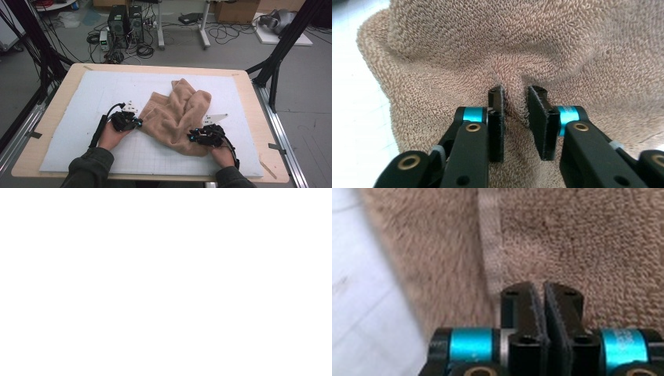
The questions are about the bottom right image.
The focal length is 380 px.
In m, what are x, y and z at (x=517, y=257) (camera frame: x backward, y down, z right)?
(-0.120, -0.008, 0.006)

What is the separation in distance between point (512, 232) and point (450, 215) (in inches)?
1.17

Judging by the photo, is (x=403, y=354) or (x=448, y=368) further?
(x=403, y=354)

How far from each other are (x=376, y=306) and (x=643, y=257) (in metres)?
0.087

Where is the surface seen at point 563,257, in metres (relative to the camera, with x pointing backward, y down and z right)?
(-0.120, -0.008, 0.020)

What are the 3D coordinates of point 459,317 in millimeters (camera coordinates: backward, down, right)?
(-123, 11, -12)

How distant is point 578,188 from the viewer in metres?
0.136

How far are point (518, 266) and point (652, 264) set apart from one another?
40 mm

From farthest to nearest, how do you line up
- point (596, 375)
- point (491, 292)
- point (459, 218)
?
point (459, 218)
point (491, 292)
point (596, 375)

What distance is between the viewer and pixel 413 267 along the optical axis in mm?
134

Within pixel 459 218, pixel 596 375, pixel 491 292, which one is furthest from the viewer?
pixel 459 218

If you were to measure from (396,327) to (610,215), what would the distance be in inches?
3.16

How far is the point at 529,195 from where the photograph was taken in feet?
0.440

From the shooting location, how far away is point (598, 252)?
4.72 inches

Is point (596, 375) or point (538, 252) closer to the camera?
point (596, 375)

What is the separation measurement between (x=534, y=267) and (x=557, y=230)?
1.7cm

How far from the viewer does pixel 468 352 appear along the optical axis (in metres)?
0.084

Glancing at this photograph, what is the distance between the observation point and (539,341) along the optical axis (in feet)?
0.260

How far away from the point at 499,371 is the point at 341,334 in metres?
0.071

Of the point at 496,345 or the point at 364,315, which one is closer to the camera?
the point at 496,345

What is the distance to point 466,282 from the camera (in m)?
0.132

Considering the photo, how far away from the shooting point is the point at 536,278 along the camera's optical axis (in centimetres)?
11.5

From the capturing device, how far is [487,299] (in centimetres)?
12.0
